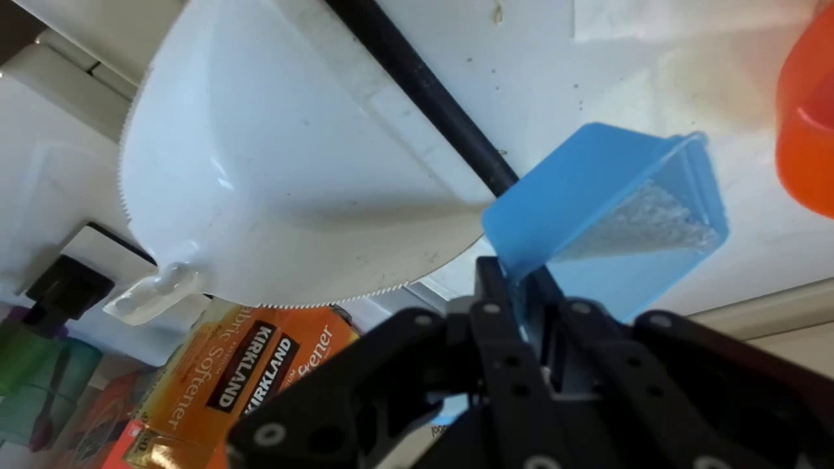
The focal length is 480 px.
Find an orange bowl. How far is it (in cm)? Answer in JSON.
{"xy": [806, 79], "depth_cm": 18.8}
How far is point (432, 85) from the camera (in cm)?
26.2
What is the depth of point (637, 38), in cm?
22.3
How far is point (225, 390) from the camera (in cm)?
37.7
